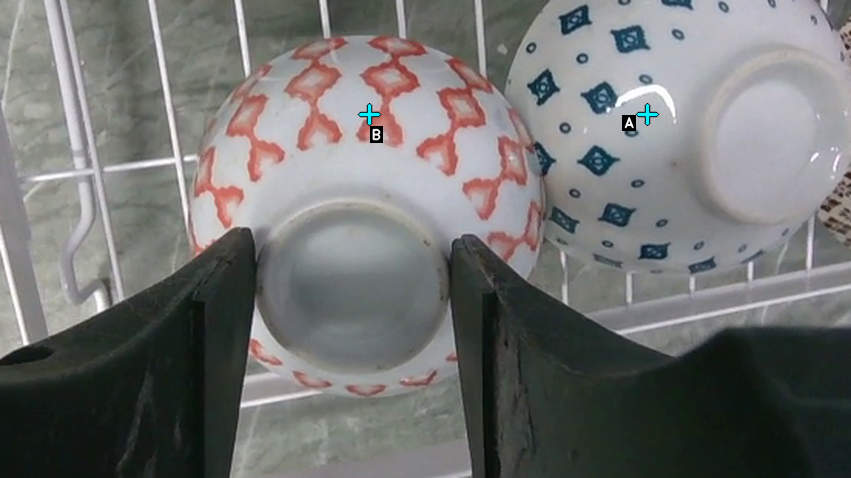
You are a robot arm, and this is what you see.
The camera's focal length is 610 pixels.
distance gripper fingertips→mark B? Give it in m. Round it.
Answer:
0.03 meters
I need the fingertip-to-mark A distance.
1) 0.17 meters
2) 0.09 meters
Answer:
2) 0.09 meters
